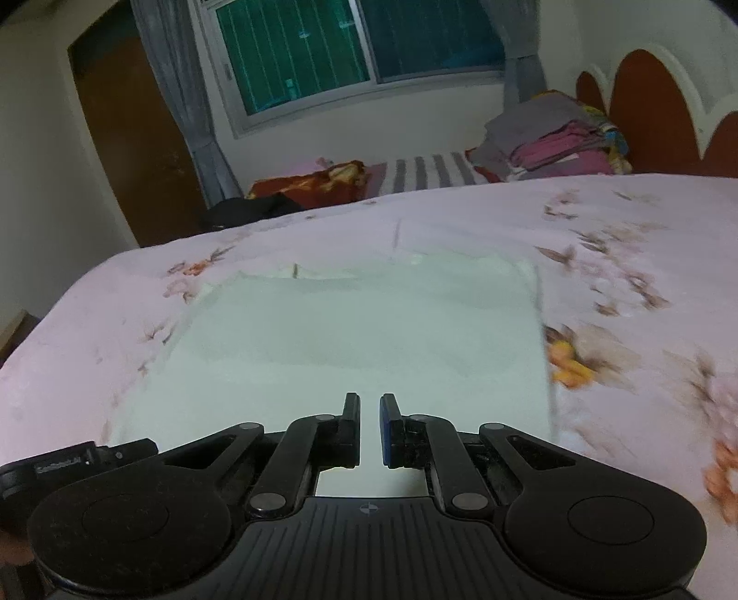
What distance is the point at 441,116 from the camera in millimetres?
1624

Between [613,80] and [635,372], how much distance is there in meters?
1.585

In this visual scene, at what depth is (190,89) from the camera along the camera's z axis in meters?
1.454

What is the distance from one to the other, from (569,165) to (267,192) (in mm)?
1298

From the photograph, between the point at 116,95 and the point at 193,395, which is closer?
the point at 193,395

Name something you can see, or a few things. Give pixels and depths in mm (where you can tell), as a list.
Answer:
- window [360, 46]
- striped pillow [429, 171]: 1507 mm
- red patterned cloth [318, 180]

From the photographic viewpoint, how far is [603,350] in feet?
0.753

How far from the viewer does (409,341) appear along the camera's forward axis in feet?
0.923

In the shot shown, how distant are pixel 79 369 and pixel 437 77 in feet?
6.447

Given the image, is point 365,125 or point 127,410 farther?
point 365,125

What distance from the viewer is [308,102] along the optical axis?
1.664m

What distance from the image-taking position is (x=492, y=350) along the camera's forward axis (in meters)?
0.253

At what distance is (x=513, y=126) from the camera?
1261 millimetres

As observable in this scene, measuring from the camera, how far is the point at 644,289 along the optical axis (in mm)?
262

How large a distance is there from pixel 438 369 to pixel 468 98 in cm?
185.4

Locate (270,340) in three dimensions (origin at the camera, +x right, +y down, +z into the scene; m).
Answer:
(-0.096, 0.020, 0.324)

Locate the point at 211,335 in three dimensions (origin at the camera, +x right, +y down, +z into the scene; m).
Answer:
(-0.174, 0.018, 0.352)

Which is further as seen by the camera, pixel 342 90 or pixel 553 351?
pixel 342 90
